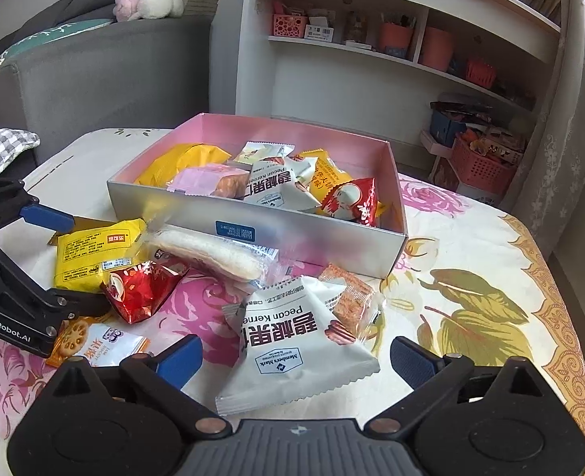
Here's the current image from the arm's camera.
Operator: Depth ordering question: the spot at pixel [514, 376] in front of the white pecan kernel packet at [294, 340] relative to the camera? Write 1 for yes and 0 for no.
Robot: 1
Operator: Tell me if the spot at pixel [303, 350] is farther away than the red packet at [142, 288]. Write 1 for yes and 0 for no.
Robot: 0
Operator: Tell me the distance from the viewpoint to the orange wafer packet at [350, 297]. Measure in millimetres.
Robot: Roughly 189 millimetres.
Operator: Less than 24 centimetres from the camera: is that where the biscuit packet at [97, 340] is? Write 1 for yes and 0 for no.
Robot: 1
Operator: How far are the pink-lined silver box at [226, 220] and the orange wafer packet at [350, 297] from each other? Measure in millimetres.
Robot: That's roughly 107 millimetres.
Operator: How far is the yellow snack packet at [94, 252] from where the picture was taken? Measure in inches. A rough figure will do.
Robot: Roughly 7 inches.
